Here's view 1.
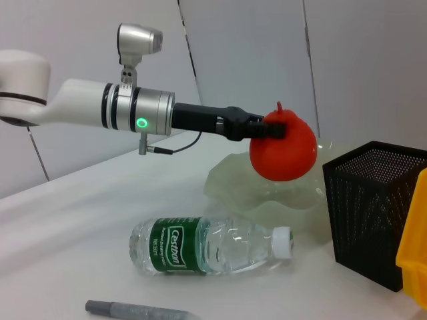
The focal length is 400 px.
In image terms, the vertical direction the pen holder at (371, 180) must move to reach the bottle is down.
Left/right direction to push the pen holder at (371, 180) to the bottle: left.
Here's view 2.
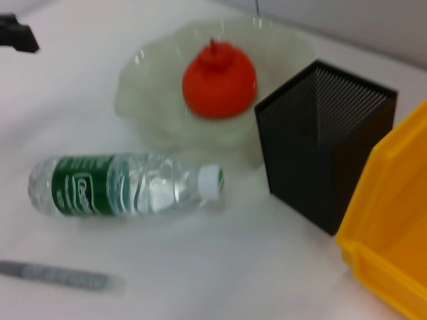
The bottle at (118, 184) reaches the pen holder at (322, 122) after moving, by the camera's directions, 18.0 cm to the right, 5.5 cm up and 0.3 cm forward.
